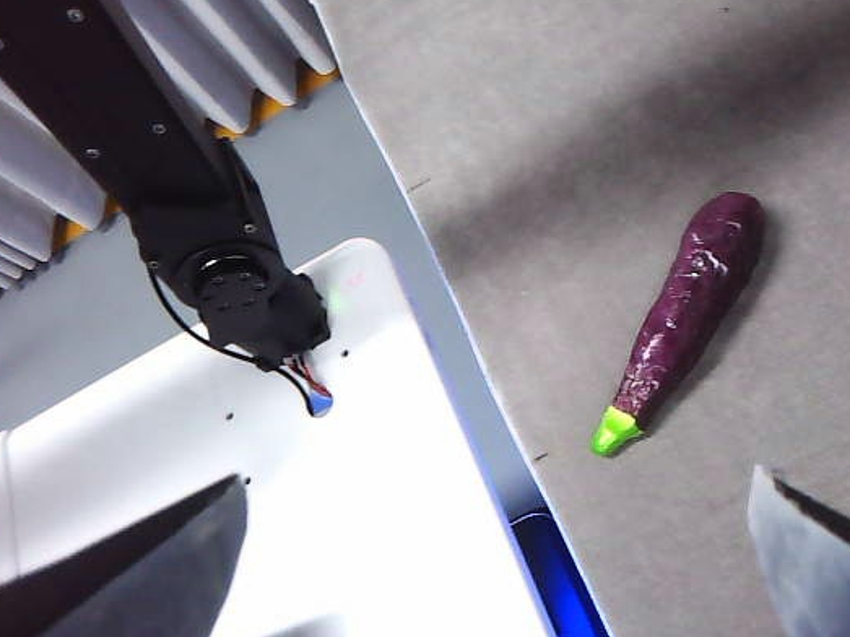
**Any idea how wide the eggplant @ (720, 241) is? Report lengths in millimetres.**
I'd estimate 37 mm.

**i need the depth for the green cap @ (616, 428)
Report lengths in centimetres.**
It's about 40.5 cm away.

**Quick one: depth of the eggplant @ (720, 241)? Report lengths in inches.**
I'd say 15.9 in.

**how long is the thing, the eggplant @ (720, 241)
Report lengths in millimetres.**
Estimated 153 mm.

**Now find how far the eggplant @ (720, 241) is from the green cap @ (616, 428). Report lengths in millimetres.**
They're about 118 mm apart.

